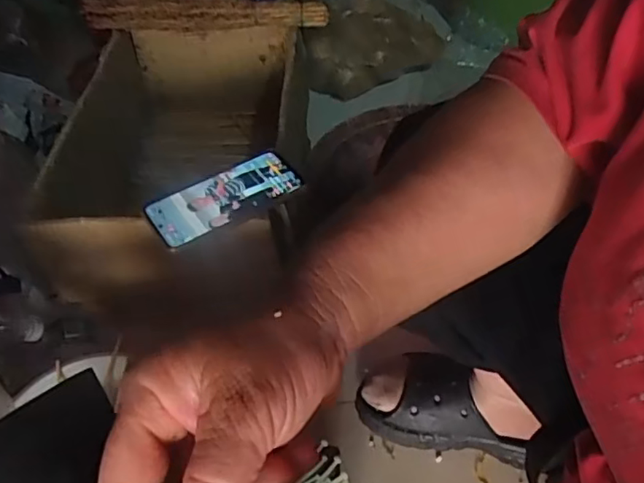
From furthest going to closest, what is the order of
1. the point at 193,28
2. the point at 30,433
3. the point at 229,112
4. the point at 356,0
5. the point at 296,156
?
1. the point at 356,0
2. the point at 229,112
3. the point at 193,28
4. the point at 296,156
5. the point at 30,433

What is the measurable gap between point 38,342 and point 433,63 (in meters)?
0.831

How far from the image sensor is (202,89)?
980 millimetres

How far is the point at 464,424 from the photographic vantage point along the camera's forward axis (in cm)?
65.5

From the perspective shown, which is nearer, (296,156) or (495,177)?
(495,177)

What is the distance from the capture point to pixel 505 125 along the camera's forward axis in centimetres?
29.3

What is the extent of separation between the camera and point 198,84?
96.6 centimetres

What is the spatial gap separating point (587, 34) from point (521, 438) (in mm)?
511

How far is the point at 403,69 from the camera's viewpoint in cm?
111.9

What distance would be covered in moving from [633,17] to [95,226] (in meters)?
0.540

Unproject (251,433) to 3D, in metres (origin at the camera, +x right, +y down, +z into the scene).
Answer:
(-0.025, 0.069, 0.210)

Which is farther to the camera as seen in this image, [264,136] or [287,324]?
[264,136]

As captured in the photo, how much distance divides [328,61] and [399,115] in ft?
0.810

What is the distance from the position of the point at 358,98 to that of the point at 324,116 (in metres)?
0.076

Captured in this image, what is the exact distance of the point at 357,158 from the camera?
2.928ft

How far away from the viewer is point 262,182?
629 millimetres

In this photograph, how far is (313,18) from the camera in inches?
34.24

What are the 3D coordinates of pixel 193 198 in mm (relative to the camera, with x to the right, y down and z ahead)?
(-135, -45, 620)

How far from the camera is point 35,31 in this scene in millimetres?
1181

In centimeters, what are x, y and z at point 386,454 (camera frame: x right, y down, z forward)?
(7.8, 25.4, 68.5)

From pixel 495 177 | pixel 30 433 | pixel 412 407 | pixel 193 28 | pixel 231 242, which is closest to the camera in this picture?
pixel 495 177

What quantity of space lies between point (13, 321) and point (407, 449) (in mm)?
498

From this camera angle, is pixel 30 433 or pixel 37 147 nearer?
pixel 30 433
